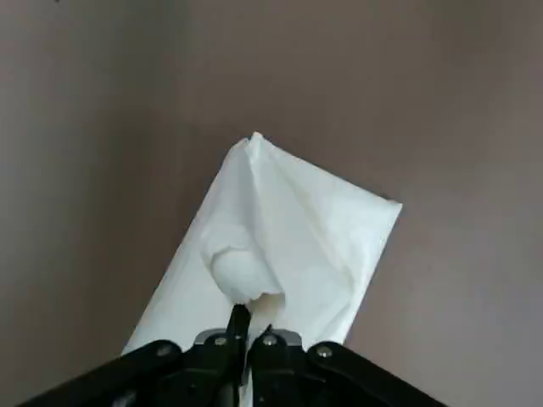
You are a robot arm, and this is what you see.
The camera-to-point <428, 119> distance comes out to 32.2 cm.
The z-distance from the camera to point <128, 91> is 27.1 cm.
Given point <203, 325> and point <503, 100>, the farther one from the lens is point <503, 100>.
